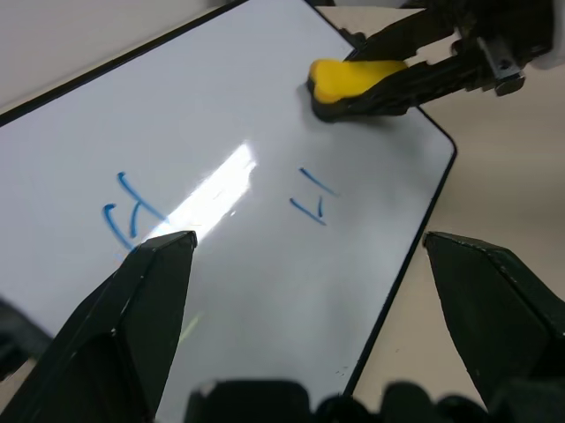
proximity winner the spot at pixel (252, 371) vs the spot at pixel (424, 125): The spot at pixel (252, 371).
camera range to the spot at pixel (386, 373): 178 mm.
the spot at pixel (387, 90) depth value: 204 mm.
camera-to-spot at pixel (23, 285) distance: 126 mm.
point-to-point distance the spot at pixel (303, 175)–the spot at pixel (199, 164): 61 mm.
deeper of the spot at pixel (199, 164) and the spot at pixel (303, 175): The spot at pixel (303, 175).
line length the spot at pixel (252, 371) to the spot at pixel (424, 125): 231 mm.
